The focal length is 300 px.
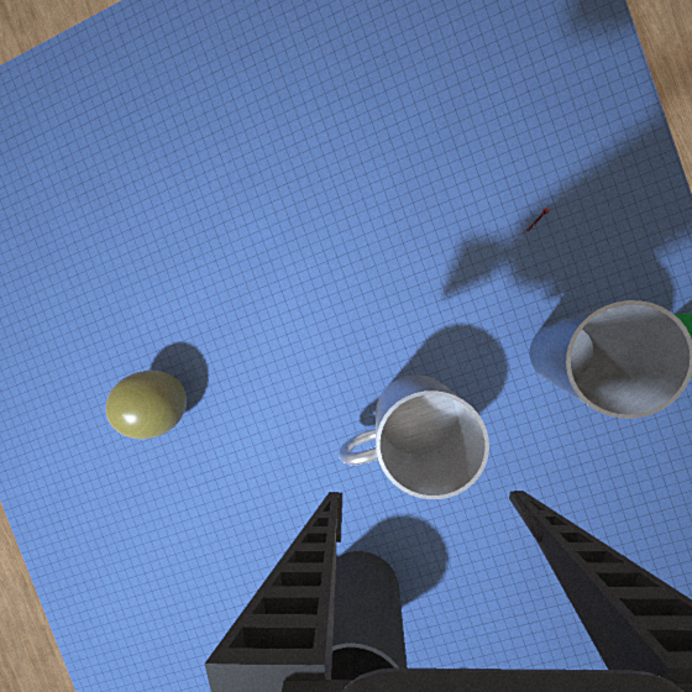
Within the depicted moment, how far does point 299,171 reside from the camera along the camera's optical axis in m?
0.304

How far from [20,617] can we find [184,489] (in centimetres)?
182.9

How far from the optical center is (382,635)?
9.32 inches

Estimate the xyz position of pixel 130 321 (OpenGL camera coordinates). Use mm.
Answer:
(-237, 27, -330)

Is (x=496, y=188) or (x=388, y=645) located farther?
(x=496, y=188)

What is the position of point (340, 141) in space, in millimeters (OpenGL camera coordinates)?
(-6, 204, -299)

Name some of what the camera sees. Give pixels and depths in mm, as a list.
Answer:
- cup [617, 357]: 262 mm
- ball [146, 404]: 269 mm
- bolt [544, 211]: 282 mm
- mug [424, 439]: 304 mm

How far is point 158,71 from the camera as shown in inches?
12.28

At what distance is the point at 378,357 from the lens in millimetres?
307

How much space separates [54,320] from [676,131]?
165.2cm

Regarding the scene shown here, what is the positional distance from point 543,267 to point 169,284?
0.382m

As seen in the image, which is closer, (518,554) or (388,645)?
(388,645)

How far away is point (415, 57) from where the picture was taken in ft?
0.947

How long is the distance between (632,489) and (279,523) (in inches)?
14.04

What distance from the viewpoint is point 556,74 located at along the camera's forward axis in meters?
0.278

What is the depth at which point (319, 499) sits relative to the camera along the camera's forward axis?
1.054 ft

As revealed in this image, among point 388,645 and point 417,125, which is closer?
point 388,645

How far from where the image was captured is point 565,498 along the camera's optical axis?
0.298 metres
